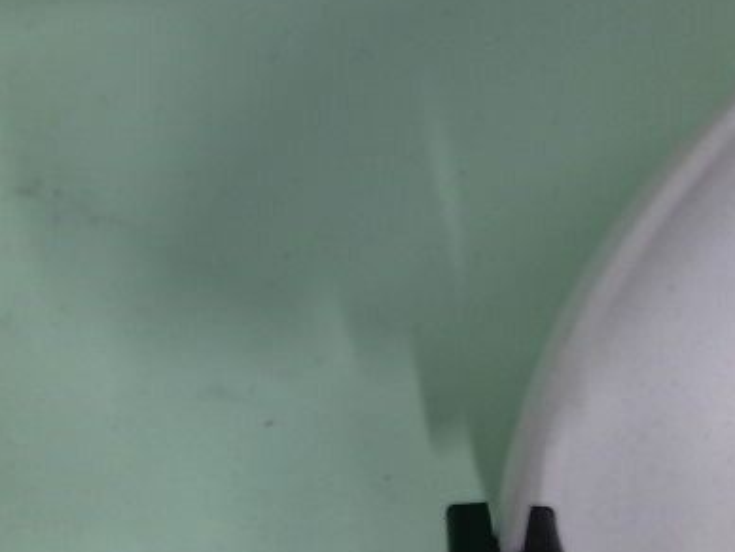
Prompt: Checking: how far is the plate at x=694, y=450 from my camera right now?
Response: 176 millimetres

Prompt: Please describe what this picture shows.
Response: The picture shows part of a pale, round, plate-like object at the right, resting on a green surface marked by shadows and small specks, with two dark gripper tips visible at the bottom edge.

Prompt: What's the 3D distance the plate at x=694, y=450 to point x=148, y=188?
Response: 117 millimetres

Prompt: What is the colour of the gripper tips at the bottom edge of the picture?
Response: The gripper tips are black.

